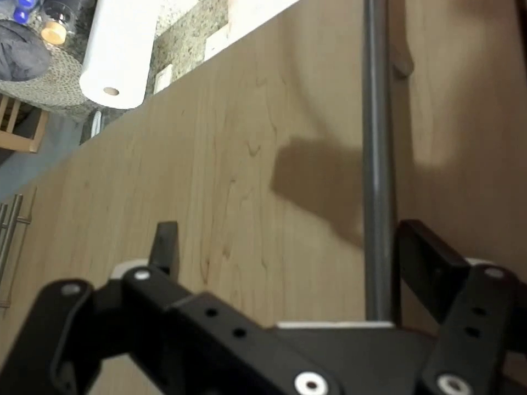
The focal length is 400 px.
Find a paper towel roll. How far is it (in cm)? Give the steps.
Position in the image: (122, 32)
Endpoints: (88, 44), (150, 56)
Span in the image = √((150 − 88)² + (56 − 44)²) = 63 px
True span ≈ 15.2 cm
Distance = focal length × true span ÷ span in the image = 400 × 15.2 ÷ 63 = 96.5 cm
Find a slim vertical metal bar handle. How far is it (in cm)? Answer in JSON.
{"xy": [17, 196], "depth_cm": 69.5}
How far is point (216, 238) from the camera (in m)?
0.26
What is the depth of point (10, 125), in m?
1.65
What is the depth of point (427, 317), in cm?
14.9
